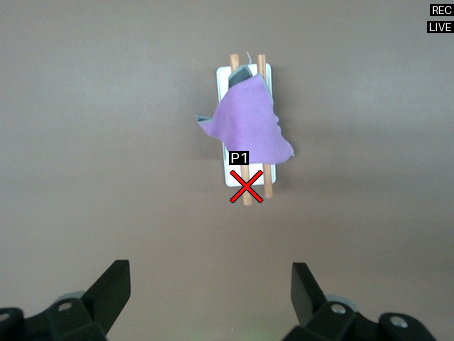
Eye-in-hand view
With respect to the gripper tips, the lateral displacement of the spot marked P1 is 3.9 cm to the right.
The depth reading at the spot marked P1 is 46.4 cm.
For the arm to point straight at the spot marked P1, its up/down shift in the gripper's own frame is 1.4 cm up.
